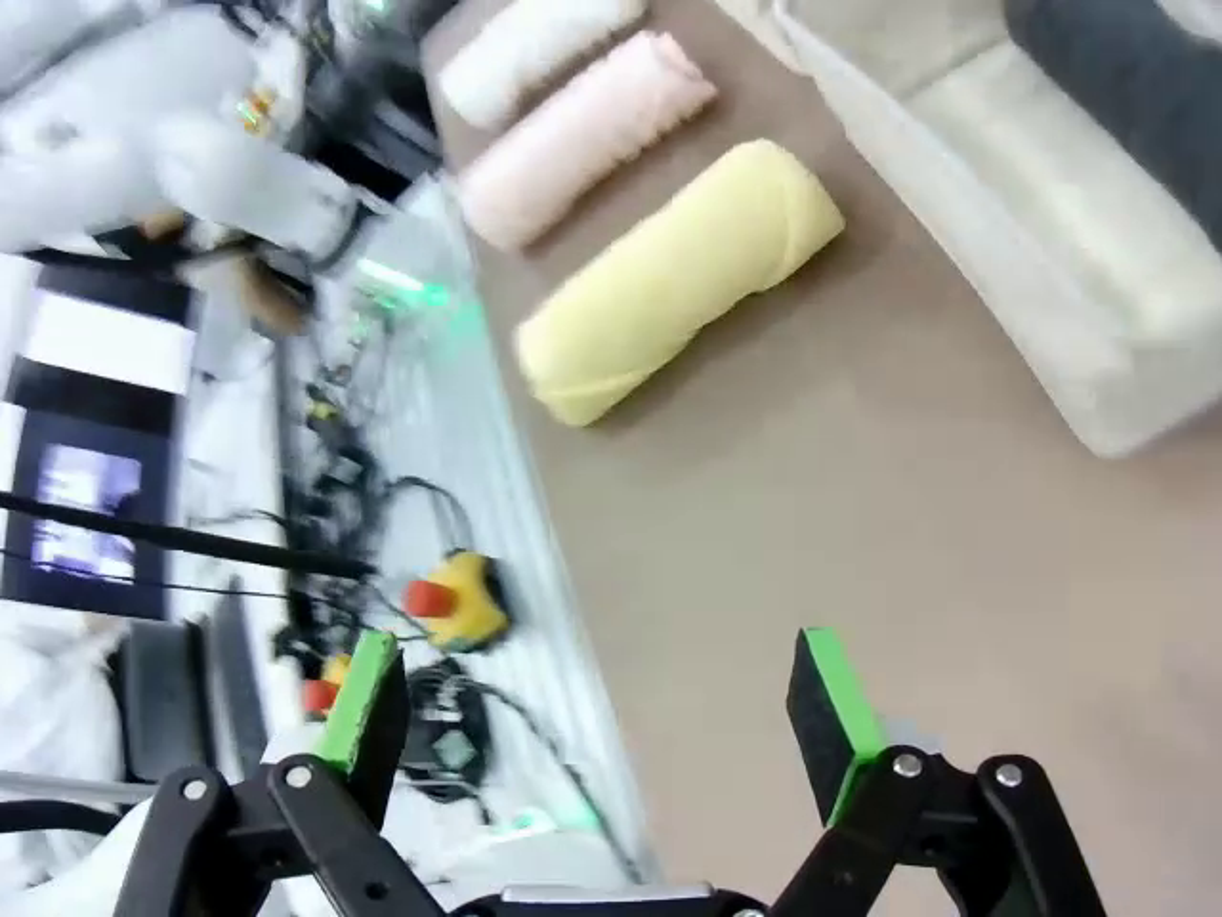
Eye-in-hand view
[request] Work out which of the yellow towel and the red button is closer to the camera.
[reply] Looks like the yellow towel.
